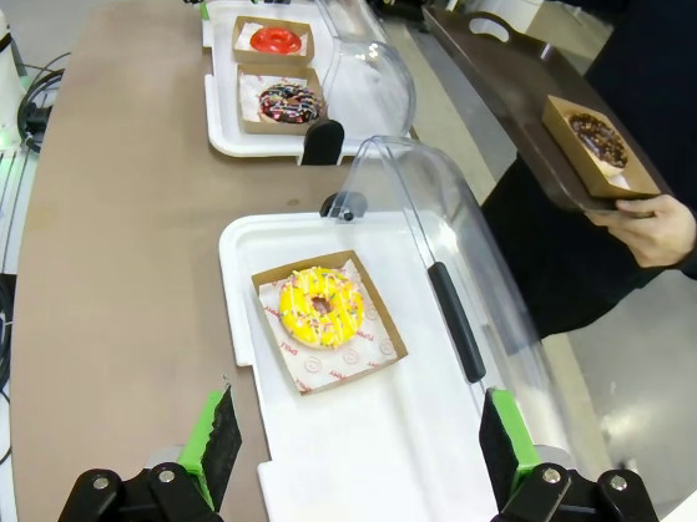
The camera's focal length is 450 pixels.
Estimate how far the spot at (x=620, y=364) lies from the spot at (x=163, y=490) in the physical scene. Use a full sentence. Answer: The straight-line distance between the spot at (x=163, y=490) and the spot at (x=620, y=364) is 2240 millimetres.
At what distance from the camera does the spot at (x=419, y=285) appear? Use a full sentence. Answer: From the look of it, the spot at (x=419, y=285) is 558 millimetres from the camera.
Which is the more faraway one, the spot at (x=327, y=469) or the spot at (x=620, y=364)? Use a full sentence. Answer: Measured from the camera, the farther of the spot at (x=327, y=469) and the spot at (x=620, y=364) is the spot at (x=620, y=364).
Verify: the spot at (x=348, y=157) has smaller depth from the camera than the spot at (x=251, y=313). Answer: No
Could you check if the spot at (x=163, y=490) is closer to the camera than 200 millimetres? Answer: Yes
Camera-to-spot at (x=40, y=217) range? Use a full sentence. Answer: The estimated depth of the spot at (x=40, y=217) from the camera is 473 millimetres.
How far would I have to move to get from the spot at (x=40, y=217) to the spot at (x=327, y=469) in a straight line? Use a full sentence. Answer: The 3D distance between the spot at (x=40, y=217) and the spot at (x=327, y=469) comes to 453 millimetres.
